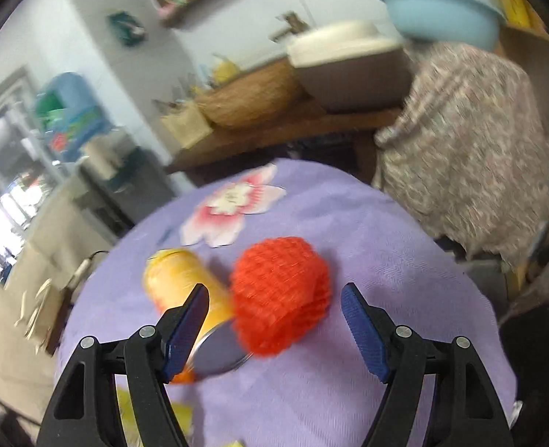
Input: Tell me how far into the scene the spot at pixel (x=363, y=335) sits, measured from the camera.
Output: 8.2 cm
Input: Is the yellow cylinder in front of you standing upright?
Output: No, it is lying on its side.
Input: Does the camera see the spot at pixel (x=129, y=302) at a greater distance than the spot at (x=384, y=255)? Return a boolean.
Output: true
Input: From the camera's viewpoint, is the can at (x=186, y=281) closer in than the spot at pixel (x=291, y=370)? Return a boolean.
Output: false
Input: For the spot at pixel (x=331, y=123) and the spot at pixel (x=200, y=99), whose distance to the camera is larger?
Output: the spot at pixel (x=200, y=99)
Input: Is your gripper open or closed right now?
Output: It is open.
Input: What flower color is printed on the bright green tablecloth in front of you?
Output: The tablecloth is bluish purple, not bright green, and its flower is pale pink and red.
